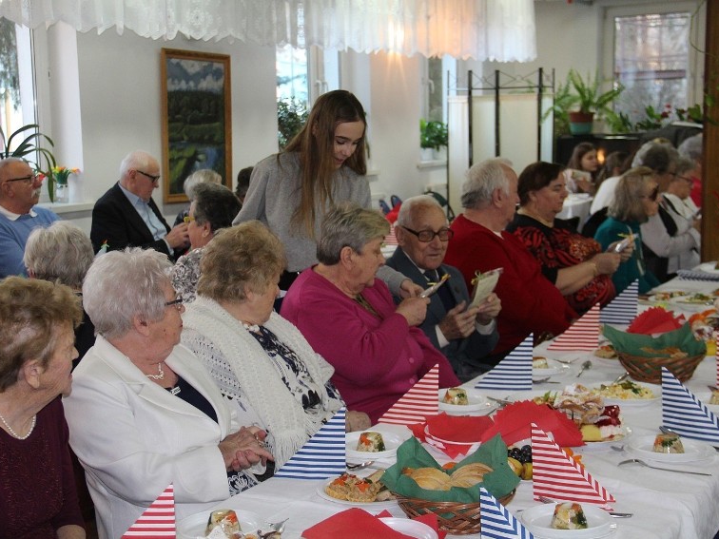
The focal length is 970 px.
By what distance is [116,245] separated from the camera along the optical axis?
531 cm

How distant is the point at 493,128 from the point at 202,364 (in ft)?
22.7

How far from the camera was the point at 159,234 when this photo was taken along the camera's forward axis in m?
5.68

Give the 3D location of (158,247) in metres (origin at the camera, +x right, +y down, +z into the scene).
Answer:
(-1.05, -0.11, 5.06)

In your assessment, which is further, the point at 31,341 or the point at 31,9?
the point at 31,9

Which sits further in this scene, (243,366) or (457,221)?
(457,221)

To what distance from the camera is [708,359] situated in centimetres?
335

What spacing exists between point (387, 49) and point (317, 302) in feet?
13.7

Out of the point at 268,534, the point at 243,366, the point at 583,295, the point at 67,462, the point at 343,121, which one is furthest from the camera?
the point at 583,295

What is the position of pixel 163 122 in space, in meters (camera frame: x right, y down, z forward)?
(-1.29, -0.97, 6.37)

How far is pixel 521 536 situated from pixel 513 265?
261 cm

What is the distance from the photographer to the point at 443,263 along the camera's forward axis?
163 inches

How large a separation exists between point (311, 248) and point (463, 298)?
0.66 m

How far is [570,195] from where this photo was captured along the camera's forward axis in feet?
32.4

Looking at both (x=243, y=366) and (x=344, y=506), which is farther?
(x=243, y=366)

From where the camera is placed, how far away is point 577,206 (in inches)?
361

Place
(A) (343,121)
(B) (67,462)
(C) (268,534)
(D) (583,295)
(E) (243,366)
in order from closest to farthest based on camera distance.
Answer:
(C) (268,534) → (B) (67,462) → (E) (243,366) → (A) (343,121) → (D) (583,295)

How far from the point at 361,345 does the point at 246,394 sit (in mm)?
563

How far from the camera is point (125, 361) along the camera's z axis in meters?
2.26

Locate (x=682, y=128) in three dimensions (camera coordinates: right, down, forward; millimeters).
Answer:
(3448, -1504, 10469)

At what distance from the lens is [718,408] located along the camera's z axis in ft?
8.78

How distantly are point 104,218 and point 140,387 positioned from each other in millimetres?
3279

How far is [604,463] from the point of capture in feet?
7.44
